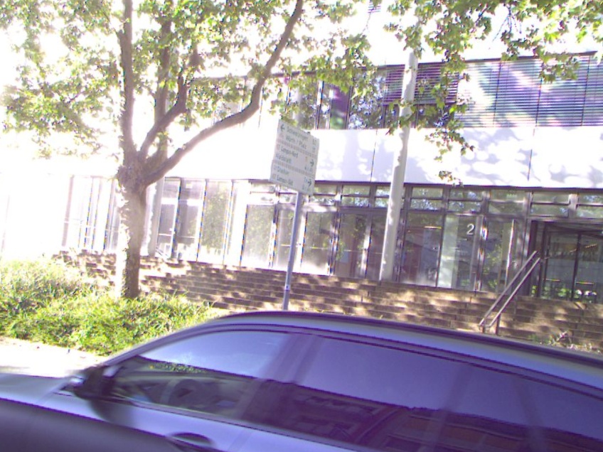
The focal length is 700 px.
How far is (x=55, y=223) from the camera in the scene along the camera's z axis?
102ft

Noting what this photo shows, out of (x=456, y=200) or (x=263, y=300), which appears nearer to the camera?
(x=263, y=300)

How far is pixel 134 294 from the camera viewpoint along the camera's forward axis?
11.8m

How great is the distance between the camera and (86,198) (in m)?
31.6

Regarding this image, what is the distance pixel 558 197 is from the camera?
25116mm

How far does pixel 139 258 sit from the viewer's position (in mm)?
11816

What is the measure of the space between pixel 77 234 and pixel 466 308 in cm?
2040

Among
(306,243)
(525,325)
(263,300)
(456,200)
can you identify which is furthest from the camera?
(306,243)

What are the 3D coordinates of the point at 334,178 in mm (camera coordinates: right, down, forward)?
(1108, -1520, 23985)

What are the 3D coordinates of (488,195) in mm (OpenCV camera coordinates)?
(5640, -847, 21619)

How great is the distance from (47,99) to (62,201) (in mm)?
20132

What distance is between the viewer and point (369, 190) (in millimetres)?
28771

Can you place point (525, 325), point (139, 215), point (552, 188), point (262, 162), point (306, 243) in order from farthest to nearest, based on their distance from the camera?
point (306, 243) > point (262, 162) > point (552, 188) > point (525, 325) > point (139, 215)

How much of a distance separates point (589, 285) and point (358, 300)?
52.1 m

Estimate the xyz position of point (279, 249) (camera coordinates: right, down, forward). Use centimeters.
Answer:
(-88, 92, 2732)

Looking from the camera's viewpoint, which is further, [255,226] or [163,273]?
[255,226]

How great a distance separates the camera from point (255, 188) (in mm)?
26386

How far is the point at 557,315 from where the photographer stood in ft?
50.7

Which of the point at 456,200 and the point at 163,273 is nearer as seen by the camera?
the point at 163,273

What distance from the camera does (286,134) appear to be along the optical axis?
889 cm

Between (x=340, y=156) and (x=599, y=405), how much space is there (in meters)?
22.0

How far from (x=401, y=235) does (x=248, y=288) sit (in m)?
6.09

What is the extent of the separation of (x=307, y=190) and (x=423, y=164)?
13779 mm
